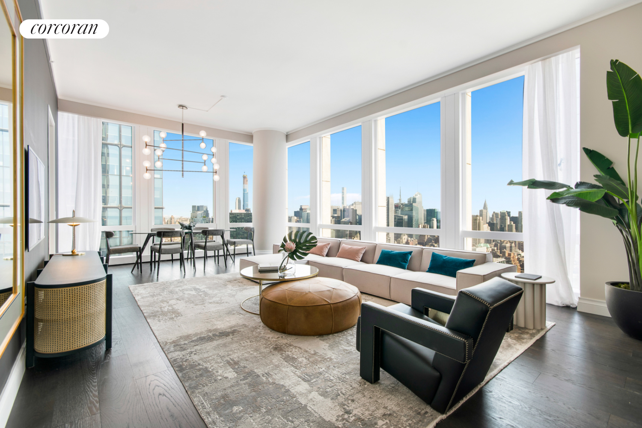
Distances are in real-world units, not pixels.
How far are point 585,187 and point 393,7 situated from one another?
2666 mm

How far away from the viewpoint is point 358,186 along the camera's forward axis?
6.26m

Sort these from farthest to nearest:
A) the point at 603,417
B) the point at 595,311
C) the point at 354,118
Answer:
the point at 354,118 → the point at 595,311 → the point at 603,417

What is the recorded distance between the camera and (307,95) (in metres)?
5.49

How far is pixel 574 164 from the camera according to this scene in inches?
139

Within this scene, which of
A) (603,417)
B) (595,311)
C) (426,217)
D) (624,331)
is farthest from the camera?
(426,217)

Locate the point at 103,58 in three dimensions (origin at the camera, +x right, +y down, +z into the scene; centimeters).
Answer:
(-300, -214, 414)

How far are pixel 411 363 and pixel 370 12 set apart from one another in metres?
3.32

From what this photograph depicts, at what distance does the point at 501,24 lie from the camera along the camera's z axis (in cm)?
335

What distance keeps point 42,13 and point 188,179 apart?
14.3 ft

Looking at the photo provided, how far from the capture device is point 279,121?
705 centimetres

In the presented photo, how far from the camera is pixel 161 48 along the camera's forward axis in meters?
3.85

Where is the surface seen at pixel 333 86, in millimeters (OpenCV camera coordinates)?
(207, -2163, 5074)

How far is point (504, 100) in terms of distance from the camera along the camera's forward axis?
4215mm

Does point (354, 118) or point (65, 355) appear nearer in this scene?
point (65, 355)

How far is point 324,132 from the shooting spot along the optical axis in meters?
6.96

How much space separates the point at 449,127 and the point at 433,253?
2.04 meters

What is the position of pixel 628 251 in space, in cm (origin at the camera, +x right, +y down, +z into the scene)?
(288, 35, 280)

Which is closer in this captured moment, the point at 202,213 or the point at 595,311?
the point at 595,311

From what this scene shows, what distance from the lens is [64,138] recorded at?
5734 millimetres

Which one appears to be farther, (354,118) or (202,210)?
(202,210)

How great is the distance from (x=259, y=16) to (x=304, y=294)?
298 cm

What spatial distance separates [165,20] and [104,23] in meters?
0.61
